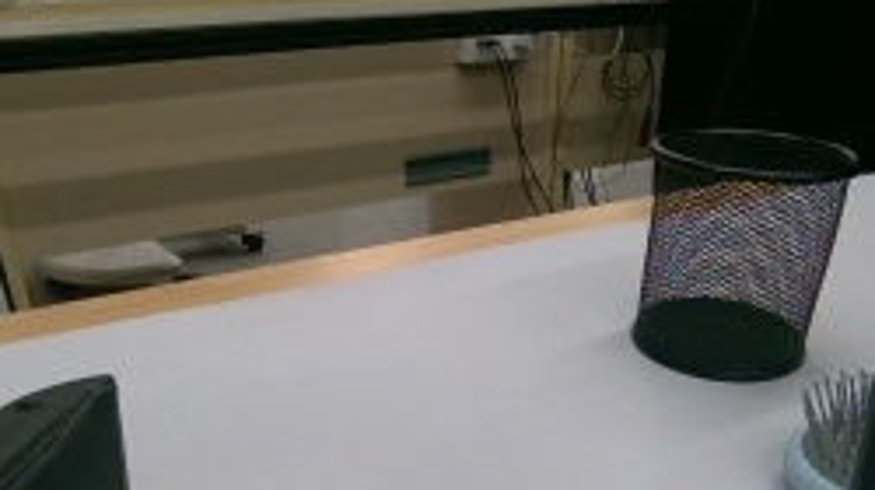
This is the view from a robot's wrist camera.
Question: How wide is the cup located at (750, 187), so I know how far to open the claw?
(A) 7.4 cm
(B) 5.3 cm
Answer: (A) 7.4 cm

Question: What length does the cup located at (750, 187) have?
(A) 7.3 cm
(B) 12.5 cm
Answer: (B) 12.5 cm

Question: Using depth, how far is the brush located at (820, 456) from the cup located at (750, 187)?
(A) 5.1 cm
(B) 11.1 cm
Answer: (B) 11.1 cm

